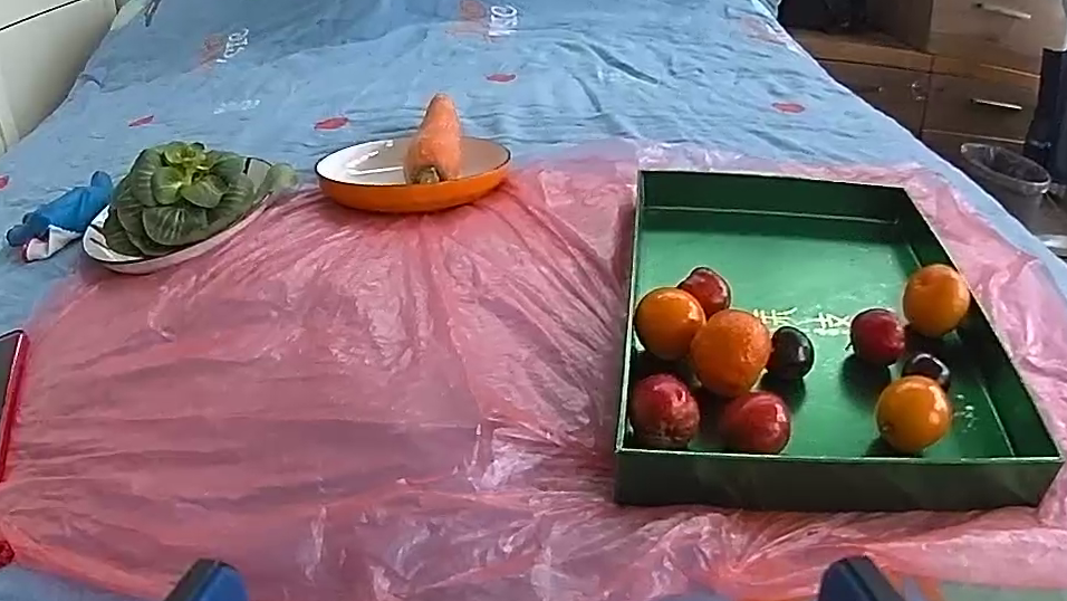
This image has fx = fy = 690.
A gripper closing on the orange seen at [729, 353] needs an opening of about 1.5 in.
